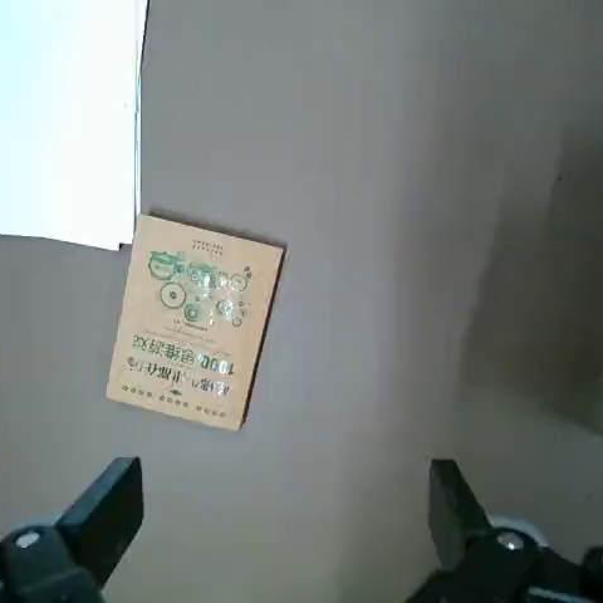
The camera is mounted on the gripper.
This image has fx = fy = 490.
Which way is the book from the gripper, left or right?
Left.

How much further along its pointing direction must the tool tip go to reach the level of the book?
Approx. 16.5 in.

Measure how far the book sits above or below the gripper's centerline in the wrist view.
Up by 1.0 in.

